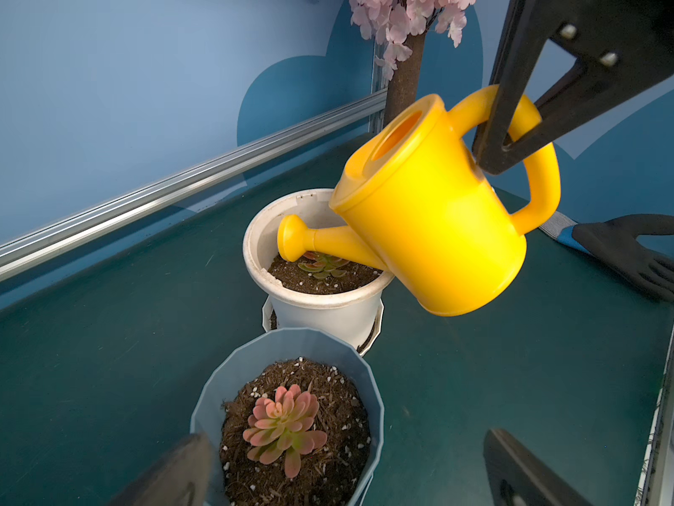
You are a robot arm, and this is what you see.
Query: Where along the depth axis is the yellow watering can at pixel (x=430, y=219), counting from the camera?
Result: 16.8 centimeters
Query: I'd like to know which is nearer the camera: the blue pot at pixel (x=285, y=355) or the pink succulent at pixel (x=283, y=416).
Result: the pink succulent
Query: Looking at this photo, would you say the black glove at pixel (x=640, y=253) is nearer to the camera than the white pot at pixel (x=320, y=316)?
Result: no
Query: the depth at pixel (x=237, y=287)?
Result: 43.0 centimeters
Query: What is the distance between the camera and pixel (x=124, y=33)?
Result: 39.3 centimeters
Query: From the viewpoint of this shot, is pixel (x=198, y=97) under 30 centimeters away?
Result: no
